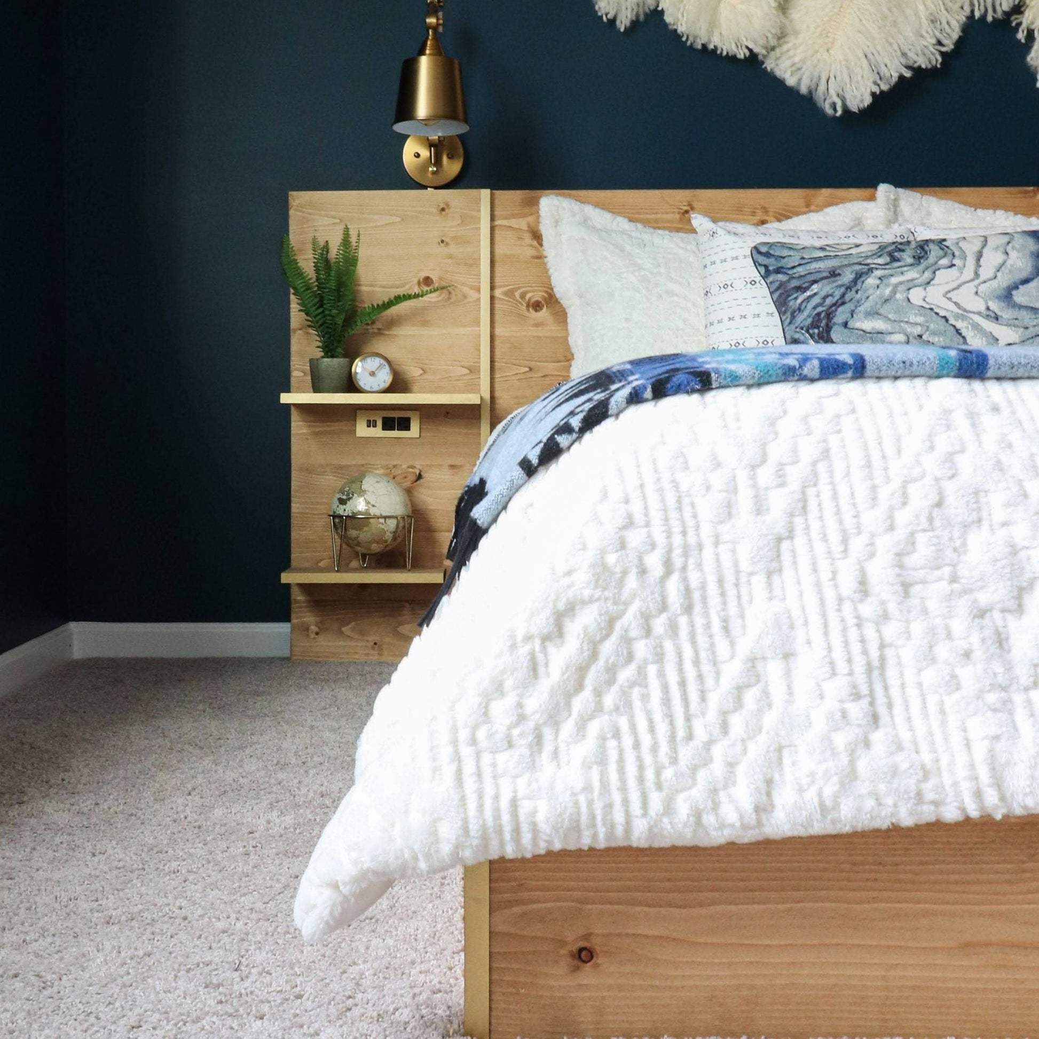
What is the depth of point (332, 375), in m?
2.561
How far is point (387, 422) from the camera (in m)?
2.680
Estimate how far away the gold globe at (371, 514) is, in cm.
254.1
